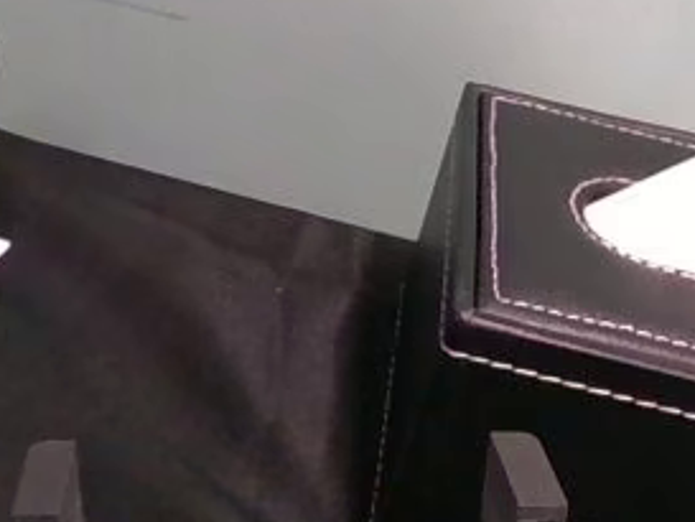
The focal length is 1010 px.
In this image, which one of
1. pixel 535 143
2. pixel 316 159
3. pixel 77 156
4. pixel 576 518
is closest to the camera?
pixel 576 518

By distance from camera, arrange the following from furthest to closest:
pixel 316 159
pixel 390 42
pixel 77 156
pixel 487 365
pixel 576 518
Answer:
pixel 316 159, pixel 390 42, pixel 77 156, pixel 576 518, pixel 487 365

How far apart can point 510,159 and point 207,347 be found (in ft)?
0.392

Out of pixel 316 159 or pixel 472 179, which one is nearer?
pixel 472 179

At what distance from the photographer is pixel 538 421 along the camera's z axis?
244 mm

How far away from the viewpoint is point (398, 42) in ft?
2.139

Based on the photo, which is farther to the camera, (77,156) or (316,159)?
(316,159)

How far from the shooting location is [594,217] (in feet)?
0.923

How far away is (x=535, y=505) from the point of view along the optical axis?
0.512 ft

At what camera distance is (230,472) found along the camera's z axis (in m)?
0.302

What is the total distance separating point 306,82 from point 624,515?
18.37 inches

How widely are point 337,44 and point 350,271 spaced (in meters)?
0.302

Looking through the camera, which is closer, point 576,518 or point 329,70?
point 576,518

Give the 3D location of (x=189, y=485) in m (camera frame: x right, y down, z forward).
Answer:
(-0.046, 0.064, 0.295)

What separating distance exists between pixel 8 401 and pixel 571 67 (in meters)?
0.453

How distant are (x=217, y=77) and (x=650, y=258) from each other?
46.3 centimetres

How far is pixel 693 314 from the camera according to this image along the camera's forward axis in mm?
253

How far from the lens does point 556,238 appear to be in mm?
269

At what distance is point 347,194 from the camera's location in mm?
726

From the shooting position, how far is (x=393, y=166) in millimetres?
706

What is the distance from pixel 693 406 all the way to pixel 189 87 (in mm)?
516

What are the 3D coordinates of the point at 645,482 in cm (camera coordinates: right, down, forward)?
(6.8, 5.1, 25.2)

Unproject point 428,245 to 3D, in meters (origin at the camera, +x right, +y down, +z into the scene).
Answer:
(0.025, -0.005, 0.322)
